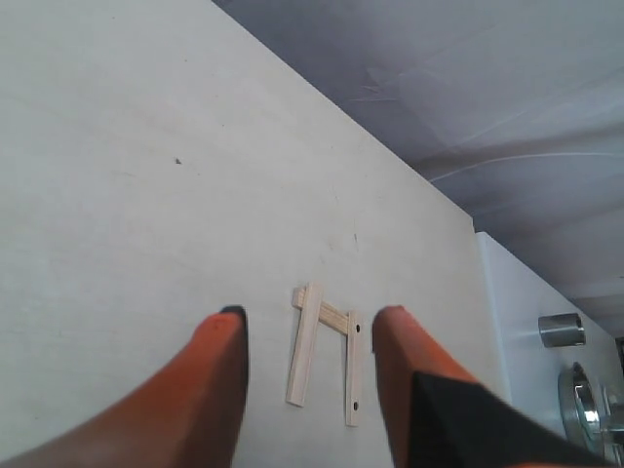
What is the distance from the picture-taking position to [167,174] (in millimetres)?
382

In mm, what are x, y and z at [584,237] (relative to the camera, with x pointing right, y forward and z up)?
(708, 1253, -67)

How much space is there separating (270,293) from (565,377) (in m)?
1.014

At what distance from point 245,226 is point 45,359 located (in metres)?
0.199

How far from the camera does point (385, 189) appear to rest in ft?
2.317

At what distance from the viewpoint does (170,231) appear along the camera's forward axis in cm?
36.7

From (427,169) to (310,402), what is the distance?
653mm

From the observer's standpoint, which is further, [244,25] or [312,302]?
[244,25]

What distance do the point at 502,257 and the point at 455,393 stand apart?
106.3 centimetres

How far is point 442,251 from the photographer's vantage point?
0.816 metres

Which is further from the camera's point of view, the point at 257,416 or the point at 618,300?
the point at 618,300

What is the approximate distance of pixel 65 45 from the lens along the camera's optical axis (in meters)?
0.343

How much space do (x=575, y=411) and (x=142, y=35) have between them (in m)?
1.168

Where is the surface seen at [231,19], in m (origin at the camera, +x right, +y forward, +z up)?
(-0.085, 0.519, 0.206)

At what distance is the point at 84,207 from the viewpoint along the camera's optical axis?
0.317 m

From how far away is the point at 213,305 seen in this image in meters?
0.379

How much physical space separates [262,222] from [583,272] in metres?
1.332

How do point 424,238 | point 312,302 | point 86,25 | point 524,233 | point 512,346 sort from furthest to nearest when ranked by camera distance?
point 524,233, point 512,346, point 424,238, point 312,302, point 86,25

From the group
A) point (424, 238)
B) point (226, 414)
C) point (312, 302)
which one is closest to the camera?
point (226, 414)

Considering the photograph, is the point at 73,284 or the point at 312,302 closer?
the point at 73,284

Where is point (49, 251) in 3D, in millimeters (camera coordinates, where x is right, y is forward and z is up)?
(-157, 291, -24)

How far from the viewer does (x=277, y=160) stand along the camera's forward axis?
0.508 metres

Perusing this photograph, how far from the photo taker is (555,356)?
46.81 inches
